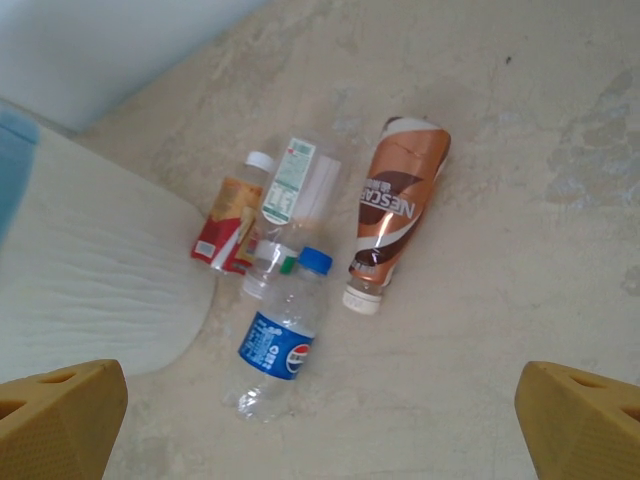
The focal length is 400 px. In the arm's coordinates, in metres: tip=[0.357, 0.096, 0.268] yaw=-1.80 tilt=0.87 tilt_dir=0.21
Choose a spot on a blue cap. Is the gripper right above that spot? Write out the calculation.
Blue cap: at (312, 259)
Spot straight below the gripper: (467, 363)
Error right in the picture ≈ -0.117 m
Error up in the picture ≈ 0.089 m
Picture right, in the arm's axes = (cos(yaw), sin(yaw)) = (cos(-1.80), sin(-1.80)) = (-0.227, -0.974)
Picture up, in the arm's axes = (-sin(yaw), cos(yaw)) = (0.974, -0.227)
Move = error right × picture right + error up × picture up = -0.117 × (-0.227, -0.974) + 0.089 × (0.974, -0.227) = (0.113, 0.094) m
Target = tip + move = (0.357, 0.096) + (0.113, 0.094) = (0.470, 0.190) m
Distance to move = √(0.113² + 0.094²) = 0.147 m
Lined up (within 0.02 m)? 0.147 ≥ 0.02, so no
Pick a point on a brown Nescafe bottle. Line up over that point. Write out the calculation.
Brown Nescafe bottle: at (412, 150)
Spot straight below the gripper: (467, 363)
Error right in the picture ≈ -0.015 m
Error up in the picture ≈ 0.159 m
Picture right, in the arm's axes = (cos(yaw), sin(yaw)) = (cos(-1.80), sin(-1.80)) = (-0.227, -0.974)
Picture up, in the arm's axes = (-sin(yaw), cos(yaw)) = (0.974, -0.227)
Move = error right × picture right + error up × picture up = -0.015 × (-0.227, -0.974) + 0.159 × (0.974, -0.227) = (0.158, -0.021) m
Target = tip + move = (0.357, 0.096) + (0.158, -0.021) = (0.515, 0.075) m
Distance to move = √(0.158² + (-0.021)²) = 0.159 m
Already lined up (within 0.02 m)? 0.159 ≥ 0.02, so no
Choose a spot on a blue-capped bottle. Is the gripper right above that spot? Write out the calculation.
Blue-capped bottle: at (272, 354)
Spot straight below the gripper: (467, 363)
Error right in the picture ≈ -0.146 m
Error up in the picture ≈ 0.007 m
Picture right, in the arm's axes = (cos(yaw), sin(yaw)) = (cos(-1.80), sin(-1.80)) = (-0.227, -0.974)
Picture up, in the arm's axes = (-sin(yaw), cos(yaw)) = (0.974, -0.227)
Move = error right × picture right + error up × picture up = -0.146 × (-0.227, -0.974) + 0.007 × (0.974, -0.227) = (0.040, 0.141) m
Target = tip + move = (0.357, 0.096) + (0.040, 0.141) = (0.397, 0.237) m
Distance to move = √(0.040² + 0.141²) = 0.147 m
Lined up (within 0.02 m)? 0.147 ≥ 0.02, so no
